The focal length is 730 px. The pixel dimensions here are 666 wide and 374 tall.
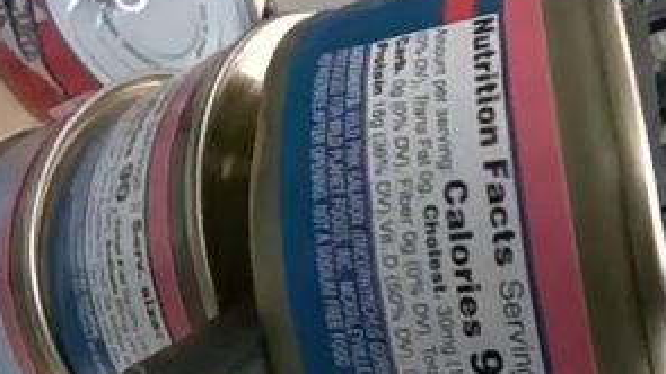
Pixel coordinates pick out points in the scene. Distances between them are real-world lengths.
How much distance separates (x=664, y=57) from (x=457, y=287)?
4026 millimetres

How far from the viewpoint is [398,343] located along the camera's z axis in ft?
0.286

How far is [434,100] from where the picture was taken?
0.086m

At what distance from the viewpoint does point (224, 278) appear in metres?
0.105

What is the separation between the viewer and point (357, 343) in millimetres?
89

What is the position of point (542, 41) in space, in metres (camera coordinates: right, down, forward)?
(0.025, -0.017, 0.084)

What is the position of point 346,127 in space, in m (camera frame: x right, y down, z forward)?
(0.002, -0.007, 0.092)

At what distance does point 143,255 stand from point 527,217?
0.060 m

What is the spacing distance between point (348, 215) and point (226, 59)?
4.2 cm

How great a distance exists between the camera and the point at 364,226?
0.088 metres

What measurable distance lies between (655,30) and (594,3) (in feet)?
13.158

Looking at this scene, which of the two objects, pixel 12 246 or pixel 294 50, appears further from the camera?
pixel 12 246

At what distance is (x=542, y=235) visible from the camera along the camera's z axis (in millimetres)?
79

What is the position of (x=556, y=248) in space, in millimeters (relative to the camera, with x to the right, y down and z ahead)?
(25, 7, 79)

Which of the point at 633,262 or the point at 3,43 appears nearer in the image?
the point at 633,262

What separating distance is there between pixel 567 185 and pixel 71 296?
8.4 centimetres

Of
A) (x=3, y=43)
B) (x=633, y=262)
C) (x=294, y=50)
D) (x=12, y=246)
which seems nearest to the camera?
(x=633, y=262)

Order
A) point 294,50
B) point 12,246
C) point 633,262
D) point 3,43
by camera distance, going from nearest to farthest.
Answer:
1. point 633,262
2. point 294,50
3. point 12,246
4. point 3,43

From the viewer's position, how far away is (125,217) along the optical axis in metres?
0.118

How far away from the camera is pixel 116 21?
0.742 feet

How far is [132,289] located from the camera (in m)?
0.116

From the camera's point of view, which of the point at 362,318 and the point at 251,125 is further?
the point at 251,125

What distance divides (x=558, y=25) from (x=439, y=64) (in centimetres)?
1.5
